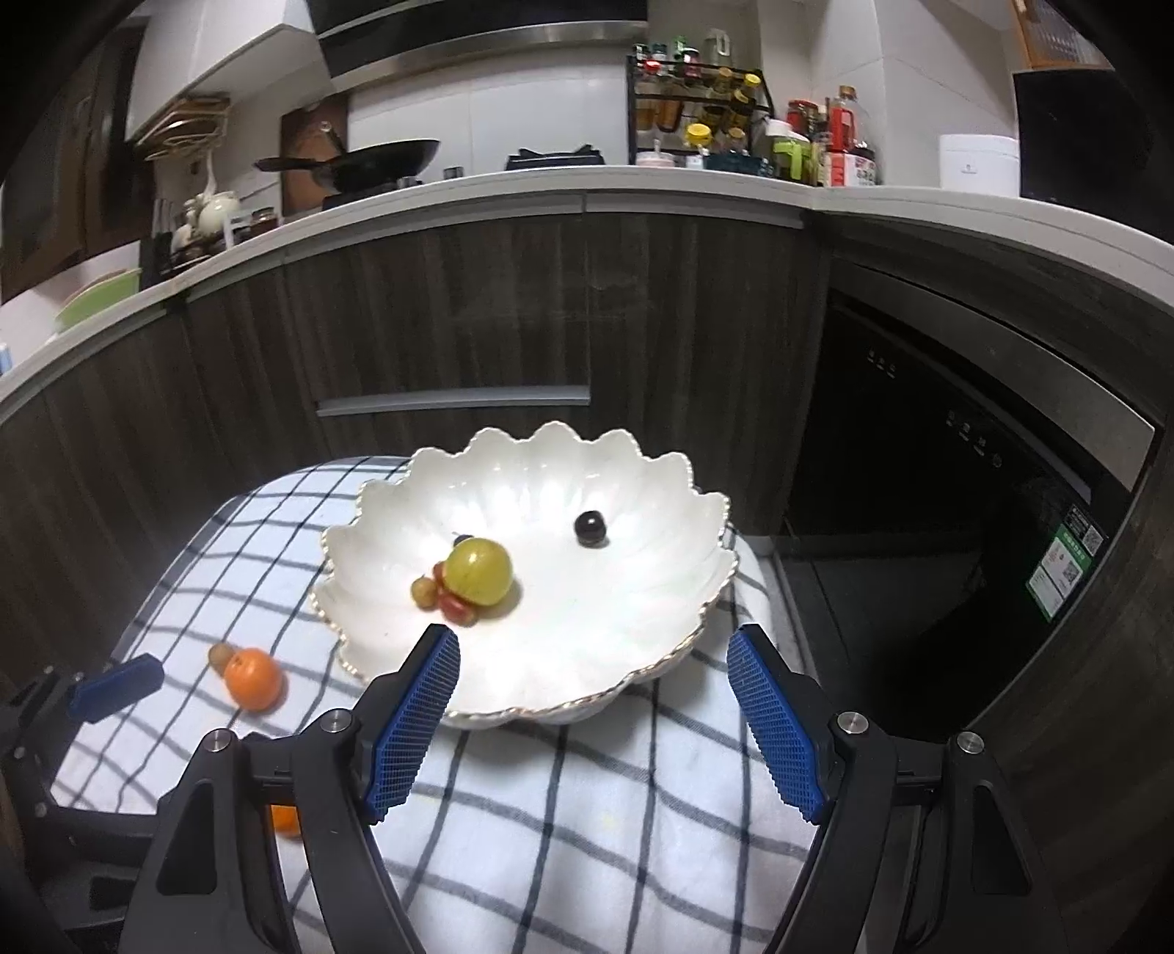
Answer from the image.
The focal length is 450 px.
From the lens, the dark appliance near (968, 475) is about 32.8 centimetres away.
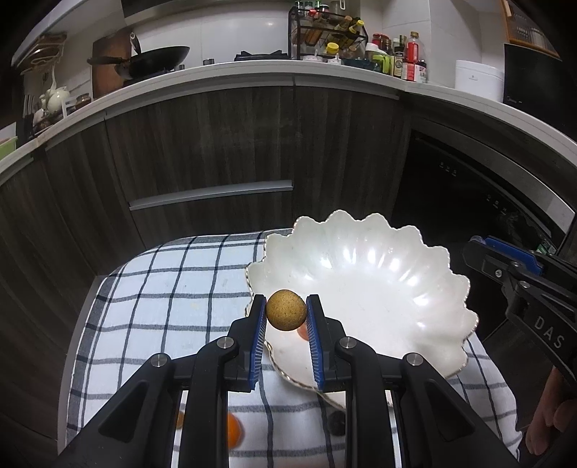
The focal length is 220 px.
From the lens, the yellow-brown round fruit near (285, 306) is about 10.9 centimetres away.
